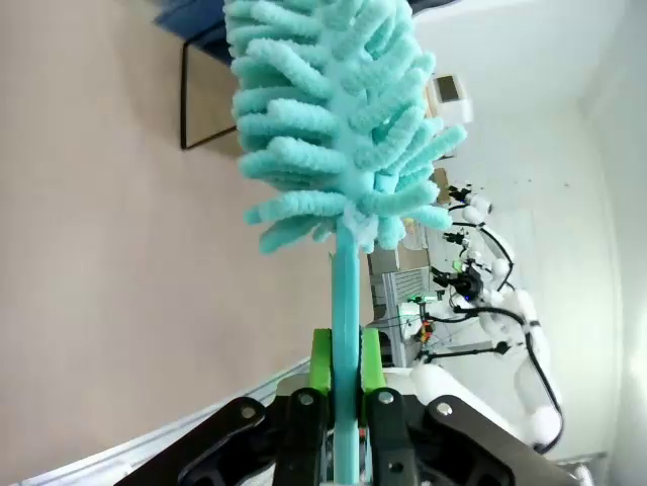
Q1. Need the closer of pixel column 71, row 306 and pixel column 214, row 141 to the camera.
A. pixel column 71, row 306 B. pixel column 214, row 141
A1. A

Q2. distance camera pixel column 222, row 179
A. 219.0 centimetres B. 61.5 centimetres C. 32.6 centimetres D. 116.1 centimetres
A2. B

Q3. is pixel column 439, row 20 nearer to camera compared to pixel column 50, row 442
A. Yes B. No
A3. B

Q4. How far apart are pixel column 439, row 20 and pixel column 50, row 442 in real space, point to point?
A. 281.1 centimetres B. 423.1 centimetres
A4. A

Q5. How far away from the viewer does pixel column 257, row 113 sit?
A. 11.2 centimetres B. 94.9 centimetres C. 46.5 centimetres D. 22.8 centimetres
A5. A

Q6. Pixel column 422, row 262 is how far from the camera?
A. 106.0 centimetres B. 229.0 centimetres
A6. B

